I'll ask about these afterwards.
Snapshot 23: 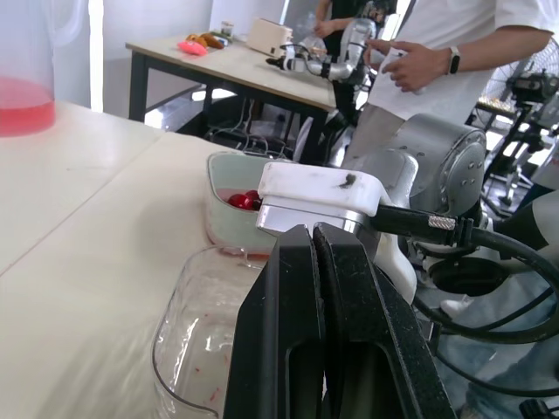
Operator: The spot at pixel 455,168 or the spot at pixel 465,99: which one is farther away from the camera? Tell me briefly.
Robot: The spot at pixel 465,99 is farther.
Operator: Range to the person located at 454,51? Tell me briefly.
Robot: About 0.825m from the camera.
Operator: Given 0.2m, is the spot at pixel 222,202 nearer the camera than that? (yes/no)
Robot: No
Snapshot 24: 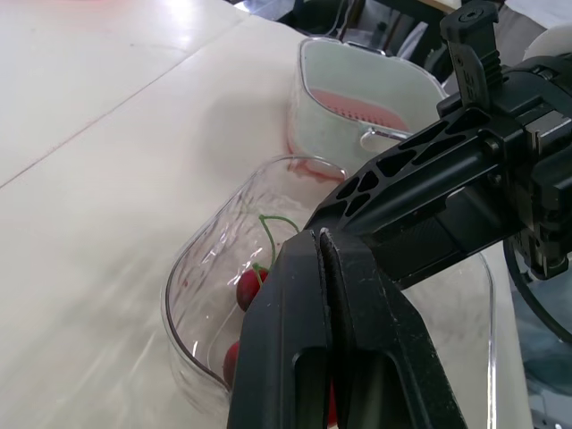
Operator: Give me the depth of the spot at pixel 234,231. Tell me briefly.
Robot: I'd estimate 0.249m.
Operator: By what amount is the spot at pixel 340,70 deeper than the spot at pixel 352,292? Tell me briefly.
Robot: by 0.337m
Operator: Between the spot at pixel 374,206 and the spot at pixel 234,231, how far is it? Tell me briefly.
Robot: Straight line: 0.155m.
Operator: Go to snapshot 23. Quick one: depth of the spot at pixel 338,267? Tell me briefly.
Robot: It's roughly 0.068m from the lens.
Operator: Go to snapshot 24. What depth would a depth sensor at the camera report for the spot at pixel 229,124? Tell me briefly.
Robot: It's roughly 0.349m from the lens.
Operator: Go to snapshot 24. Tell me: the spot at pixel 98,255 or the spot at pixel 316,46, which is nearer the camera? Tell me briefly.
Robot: The spot at pixel 98,255 is closer to the camera.
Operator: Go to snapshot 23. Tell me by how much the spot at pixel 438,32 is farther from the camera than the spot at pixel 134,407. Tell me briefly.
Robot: 0.699m more distance.
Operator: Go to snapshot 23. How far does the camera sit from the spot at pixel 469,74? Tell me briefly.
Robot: 0.899m, roughly.
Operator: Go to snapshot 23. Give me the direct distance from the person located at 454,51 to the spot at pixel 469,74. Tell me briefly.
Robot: approx 0.110m
